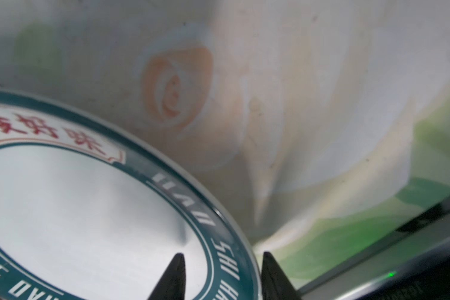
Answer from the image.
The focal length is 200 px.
lateral offset of the plate at <64, 213> from the gripper fingers?
7.5 cm to the left

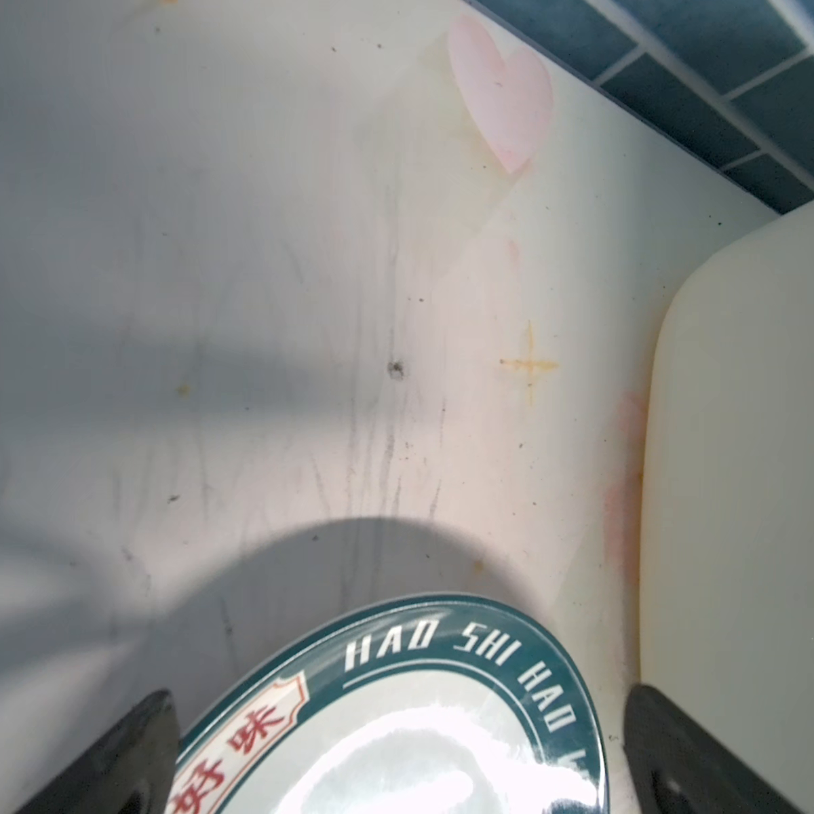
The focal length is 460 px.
lateral offset of the lettered plate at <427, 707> from the gripper fingers?
1.1 cm to the right

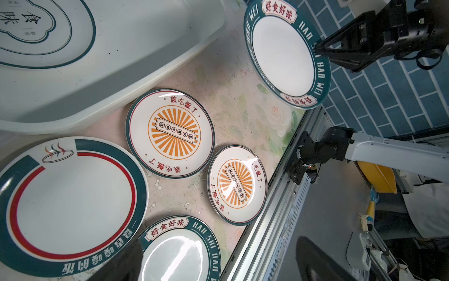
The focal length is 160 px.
lateral offset of the lettered teal-rimmed plate at <178, 242> from the gripper fingers?
7.2 cm to the left

